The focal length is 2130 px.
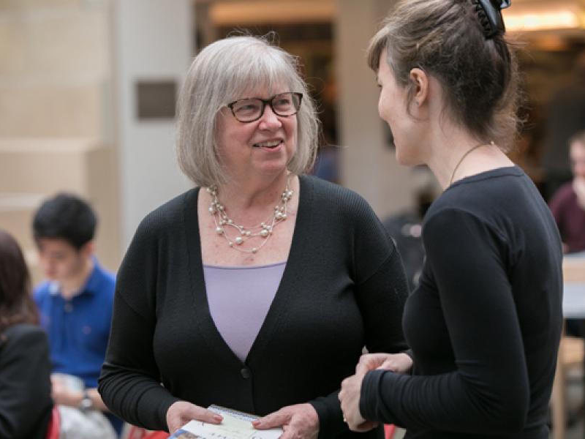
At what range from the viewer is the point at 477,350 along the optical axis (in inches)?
142

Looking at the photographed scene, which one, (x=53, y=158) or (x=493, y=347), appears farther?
(x=53, y=158)

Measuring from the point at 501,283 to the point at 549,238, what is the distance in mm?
276

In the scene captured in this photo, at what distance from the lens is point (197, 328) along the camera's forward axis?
4879mm

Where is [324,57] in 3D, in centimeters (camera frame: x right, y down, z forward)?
(43, -218, 2859)

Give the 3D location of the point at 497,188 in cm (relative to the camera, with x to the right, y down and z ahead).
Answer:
(36, -6, 378)

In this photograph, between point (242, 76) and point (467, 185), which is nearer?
point (467, 185)

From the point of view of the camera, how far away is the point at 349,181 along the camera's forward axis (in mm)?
22000

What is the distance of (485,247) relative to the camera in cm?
360

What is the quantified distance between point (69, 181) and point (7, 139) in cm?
103

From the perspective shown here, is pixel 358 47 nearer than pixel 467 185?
No

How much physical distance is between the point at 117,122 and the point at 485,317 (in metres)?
12.7

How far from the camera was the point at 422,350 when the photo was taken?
390cm

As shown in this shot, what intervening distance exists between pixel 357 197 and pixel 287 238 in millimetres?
223

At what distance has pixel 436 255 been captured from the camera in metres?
3.67

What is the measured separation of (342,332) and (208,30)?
1909 cm

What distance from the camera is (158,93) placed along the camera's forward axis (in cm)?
1636

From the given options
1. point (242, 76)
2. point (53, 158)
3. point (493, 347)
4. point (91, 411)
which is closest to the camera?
point (493, 347)

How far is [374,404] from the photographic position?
155 inches

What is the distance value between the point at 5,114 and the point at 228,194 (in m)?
11.4

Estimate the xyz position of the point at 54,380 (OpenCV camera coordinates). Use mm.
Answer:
(-866, 587, 7742)

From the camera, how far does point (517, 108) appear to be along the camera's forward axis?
408 centimetres

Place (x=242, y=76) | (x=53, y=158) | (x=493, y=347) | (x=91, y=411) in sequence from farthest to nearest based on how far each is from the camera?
(x=53, y=158) → (x=91, y=411) → (x=242, y=76) → (x=493, y=347)
